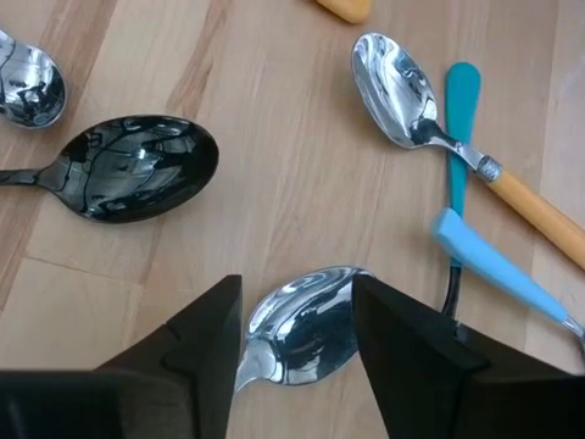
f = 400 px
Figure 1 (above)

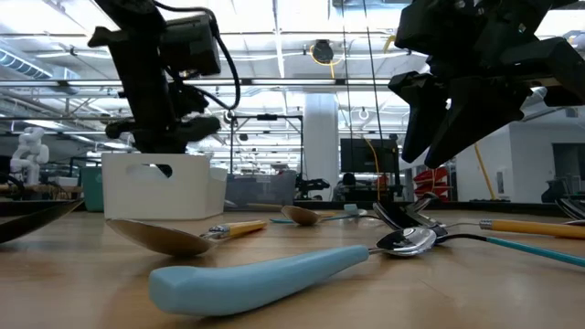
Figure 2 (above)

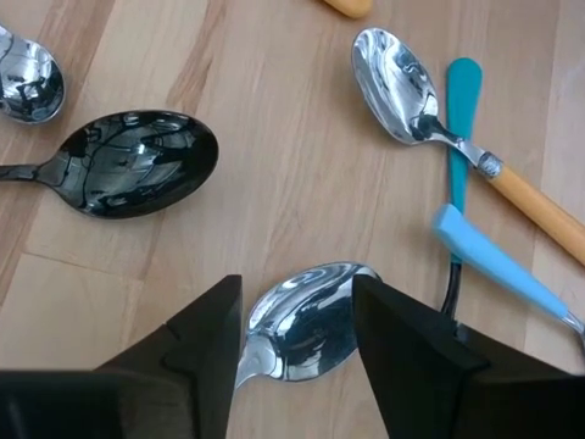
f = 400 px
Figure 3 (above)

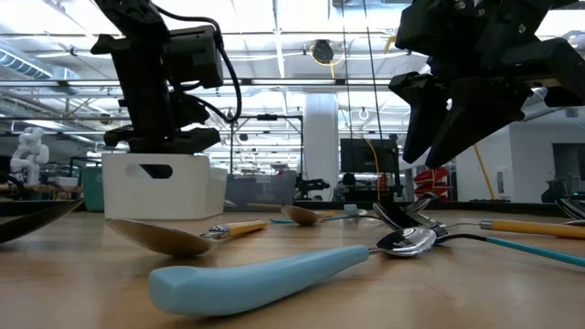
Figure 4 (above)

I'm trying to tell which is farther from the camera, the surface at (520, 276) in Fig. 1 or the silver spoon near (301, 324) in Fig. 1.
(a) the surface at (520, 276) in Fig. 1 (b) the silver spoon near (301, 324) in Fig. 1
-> (a) the surface at (520, 276) in Fig. 1
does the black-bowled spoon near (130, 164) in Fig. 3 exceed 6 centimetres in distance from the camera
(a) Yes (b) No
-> (a) Yes
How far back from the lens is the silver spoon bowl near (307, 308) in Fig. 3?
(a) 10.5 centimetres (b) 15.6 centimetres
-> (b) 15.6 centimetres
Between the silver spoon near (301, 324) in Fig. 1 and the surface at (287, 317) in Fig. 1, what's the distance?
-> 0.6 centimetres.
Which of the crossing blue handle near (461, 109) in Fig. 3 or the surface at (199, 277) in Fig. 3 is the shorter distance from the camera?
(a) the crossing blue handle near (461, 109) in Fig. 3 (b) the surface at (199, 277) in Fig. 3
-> (b) the surface at (199, 277) in Fig. 3
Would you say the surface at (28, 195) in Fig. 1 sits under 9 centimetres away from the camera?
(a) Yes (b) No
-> (b) No
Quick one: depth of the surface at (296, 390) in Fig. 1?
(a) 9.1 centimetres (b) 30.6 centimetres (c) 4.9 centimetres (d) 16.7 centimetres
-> (d) 16.7 centimetres
